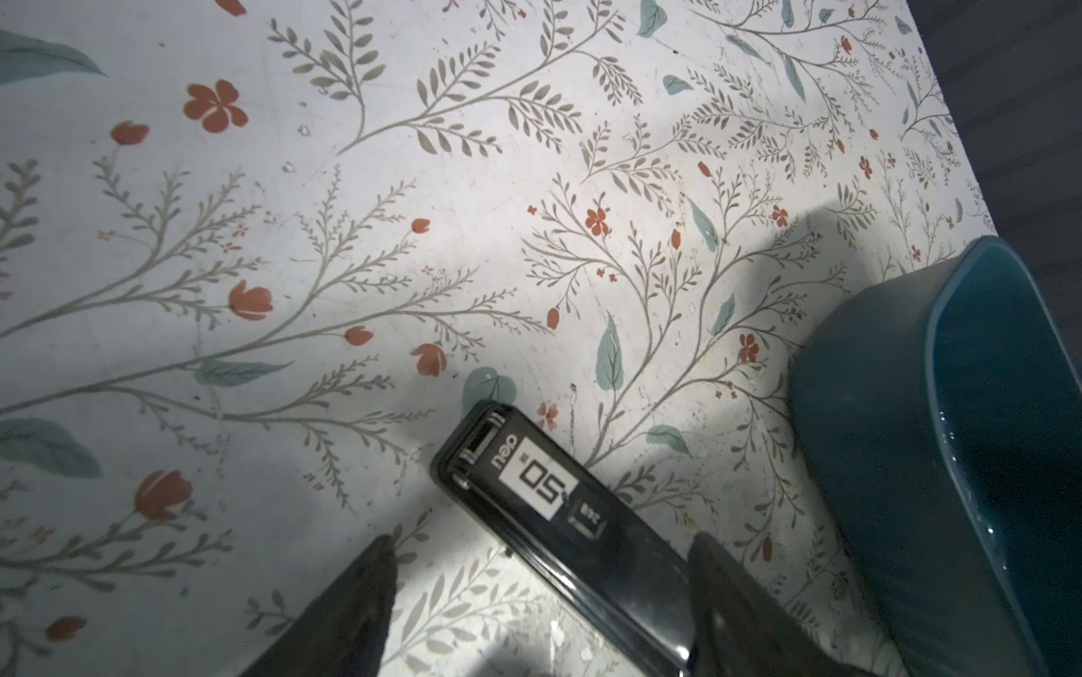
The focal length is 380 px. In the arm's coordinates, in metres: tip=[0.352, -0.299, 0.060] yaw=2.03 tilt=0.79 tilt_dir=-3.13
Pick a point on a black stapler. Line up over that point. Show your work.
Black stapler: at (561, 492)
Spot straight below the gripper: (486, 521)
Error right in the image ~ 0.015 m
Error up in the image ~ 0.012 m
Image right, in the arm's axes = (cos(yaw), sin(yaw)) = (cos(2.03), sin(2.03)) = (-0.443, 0.896)
Image up, in the arm's axes = (-sin(yaw), cos(yaw)) = (-0.896, -0.443)
Move = error right * image right + error up * image up = 0.015 * (-0.443, 0.896) + 0.012 * (-0.896, -0.443) = (-0.017, 0.008) m
New position = tip + move = (0.352, -0.299) + (-0.017, 0.008) = (0.335, -0.291) m
Distance to move = sqrt((-0.017)**2 + 0.008**2) = 0.019 m
Lined up before moving (within 0.02 m)? 0.019 < 0.02, so yes
